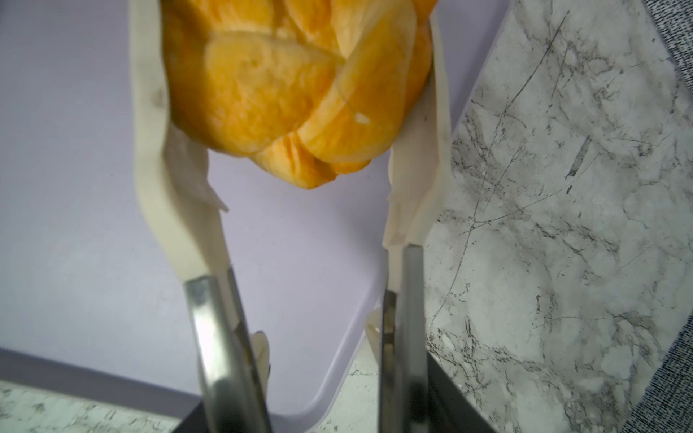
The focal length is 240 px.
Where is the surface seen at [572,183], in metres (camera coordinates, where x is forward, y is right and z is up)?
(0.237, 0.232, 0.022)

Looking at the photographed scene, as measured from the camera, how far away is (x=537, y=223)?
0.232 meters

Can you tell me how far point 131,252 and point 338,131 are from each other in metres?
0.161

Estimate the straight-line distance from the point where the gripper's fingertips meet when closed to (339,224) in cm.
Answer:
9.4

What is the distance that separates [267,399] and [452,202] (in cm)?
20.7

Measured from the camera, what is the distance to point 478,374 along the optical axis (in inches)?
9.22

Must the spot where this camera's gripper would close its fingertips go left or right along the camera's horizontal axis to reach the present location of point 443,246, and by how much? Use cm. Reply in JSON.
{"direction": "right", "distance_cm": 9.4}

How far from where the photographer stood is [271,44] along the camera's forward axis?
55 millimetres

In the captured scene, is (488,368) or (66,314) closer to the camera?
(66,314)

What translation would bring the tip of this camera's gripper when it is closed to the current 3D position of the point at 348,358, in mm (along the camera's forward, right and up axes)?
(93, 11, -59)

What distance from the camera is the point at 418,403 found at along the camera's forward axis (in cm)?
6.3

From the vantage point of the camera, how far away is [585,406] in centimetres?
27.8

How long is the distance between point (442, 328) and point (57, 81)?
311mm

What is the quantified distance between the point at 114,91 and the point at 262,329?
16.6 centimetres

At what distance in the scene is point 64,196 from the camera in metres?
0.139

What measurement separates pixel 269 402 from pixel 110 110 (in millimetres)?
210

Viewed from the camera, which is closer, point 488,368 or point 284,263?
point 284,263

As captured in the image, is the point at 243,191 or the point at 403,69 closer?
the point at 403,69

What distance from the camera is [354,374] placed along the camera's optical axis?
20.2 cm

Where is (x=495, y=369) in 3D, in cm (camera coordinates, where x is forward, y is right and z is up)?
(23.9, 15.7, -15.0)

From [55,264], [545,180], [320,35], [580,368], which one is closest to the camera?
[320,35]

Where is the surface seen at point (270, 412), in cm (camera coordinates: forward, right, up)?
(18.4, -4.9, -14.6)

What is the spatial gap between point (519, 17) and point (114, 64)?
0.298m

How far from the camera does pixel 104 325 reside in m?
0.152

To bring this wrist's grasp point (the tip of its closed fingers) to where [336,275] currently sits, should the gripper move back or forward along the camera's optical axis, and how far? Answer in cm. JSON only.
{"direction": "forward", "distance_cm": 8.9}

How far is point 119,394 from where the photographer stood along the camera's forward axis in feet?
0.506

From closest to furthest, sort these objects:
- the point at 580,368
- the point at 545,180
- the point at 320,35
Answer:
the point at 320,35
the point at 545,180
the point at 580,368
